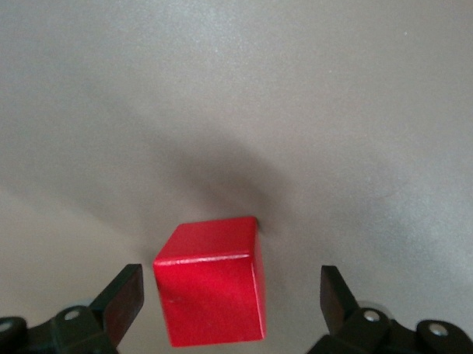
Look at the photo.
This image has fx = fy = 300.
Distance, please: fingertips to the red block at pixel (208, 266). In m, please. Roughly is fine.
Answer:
0.03 metres
